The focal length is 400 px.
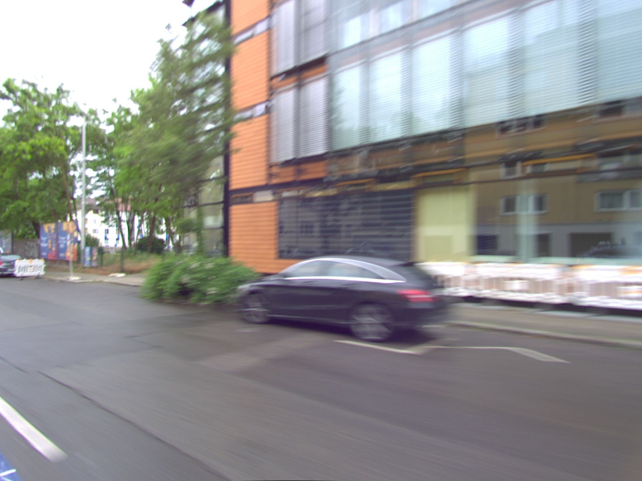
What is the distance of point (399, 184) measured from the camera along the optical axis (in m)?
11.8

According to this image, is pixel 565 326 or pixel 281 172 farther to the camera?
pixel 281 172

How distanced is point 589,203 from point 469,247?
7176 mm

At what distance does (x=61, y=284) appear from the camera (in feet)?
70.5

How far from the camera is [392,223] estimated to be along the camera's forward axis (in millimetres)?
11917

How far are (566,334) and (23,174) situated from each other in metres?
30.1

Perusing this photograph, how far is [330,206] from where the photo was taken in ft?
43.7

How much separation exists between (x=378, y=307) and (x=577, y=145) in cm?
621

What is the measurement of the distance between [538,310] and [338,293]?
206 inches

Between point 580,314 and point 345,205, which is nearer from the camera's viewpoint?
point 580,314

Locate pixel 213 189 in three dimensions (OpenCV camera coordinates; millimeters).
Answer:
(-3382, -1567, 12347)

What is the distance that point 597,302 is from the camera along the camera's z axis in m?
8.83

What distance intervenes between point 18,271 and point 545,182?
77.0 feet

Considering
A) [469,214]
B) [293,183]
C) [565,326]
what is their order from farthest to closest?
1. [293,183]
2. [469,214]
3. [565,326]

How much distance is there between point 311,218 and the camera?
13.9 metres

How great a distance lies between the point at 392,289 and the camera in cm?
647

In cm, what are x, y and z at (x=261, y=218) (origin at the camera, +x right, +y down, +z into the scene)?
(-231, -81, 1529)

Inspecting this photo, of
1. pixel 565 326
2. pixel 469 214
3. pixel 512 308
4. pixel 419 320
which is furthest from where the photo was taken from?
pixel 469 214

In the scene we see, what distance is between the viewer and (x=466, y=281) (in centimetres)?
1041

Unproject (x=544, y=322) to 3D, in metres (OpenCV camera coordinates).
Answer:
(4.95, 1.78, 9.29)

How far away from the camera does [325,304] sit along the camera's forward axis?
23.4 feet

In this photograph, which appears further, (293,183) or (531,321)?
(293,183)

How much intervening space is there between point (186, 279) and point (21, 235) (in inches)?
1505
